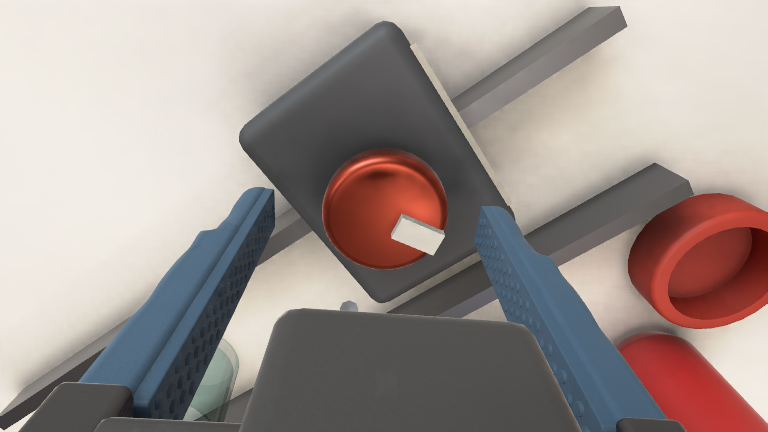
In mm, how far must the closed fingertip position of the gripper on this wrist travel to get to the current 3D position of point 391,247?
16

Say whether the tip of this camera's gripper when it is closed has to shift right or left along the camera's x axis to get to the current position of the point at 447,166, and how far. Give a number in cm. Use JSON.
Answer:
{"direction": "right", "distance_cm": 3.2}

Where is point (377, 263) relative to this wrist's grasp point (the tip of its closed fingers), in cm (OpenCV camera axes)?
(0.0, 2.0, 1.0)

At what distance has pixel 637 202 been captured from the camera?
0.232 metres

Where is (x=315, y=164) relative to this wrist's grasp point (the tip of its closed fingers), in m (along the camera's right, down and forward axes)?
(-0.029, -0.024, 0.026)

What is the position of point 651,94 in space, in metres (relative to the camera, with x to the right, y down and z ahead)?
(0.148, -0.067, 0.232)

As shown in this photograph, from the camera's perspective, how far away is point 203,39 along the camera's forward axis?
217mm

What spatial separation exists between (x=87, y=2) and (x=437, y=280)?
24.8cm

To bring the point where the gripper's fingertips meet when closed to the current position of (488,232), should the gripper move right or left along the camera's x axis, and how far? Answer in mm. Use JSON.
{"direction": "right", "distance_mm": 41}

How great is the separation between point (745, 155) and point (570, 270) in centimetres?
11.9

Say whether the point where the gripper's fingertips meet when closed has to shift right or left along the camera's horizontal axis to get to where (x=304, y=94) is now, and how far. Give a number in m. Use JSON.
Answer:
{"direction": "left", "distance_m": 0.032}

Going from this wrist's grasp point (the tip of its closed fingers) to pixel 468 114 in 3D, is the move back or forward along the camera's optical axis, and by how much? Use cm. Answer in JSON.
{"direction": "forward", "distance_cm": 3.7}

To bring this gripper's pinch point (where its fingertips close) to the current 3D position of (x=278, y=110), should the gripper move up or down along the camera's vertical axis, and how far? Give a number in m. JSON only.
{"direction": "up", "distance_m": 0.046}

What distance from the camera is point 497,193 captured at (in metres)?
0.205

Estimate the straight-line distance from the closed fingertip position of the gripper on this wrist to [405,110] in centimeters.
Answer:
5.0

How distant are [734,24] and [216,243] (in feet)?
0.888

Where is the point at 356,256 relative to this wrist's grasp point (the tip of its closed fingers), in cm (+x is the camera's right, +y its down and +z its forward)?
(-0.9, 1.7, 0.8)

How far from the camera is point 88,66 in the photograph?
0.728 ft

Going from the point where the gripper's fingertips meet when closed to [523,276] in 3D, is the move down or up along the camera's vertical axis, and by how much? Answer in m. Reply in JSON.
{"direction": "down", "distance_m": 0.018}

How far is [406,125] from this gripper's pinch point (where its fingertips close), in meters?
0.046
